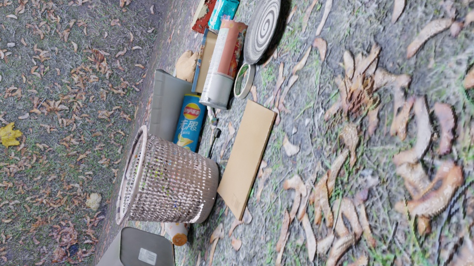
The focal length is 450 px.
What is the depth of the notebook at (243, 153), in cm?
87.5
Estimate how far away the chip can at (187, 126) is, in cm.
126.1
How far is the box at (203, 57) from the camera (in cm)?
120.9
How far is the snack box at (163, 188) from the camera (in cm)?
128.0
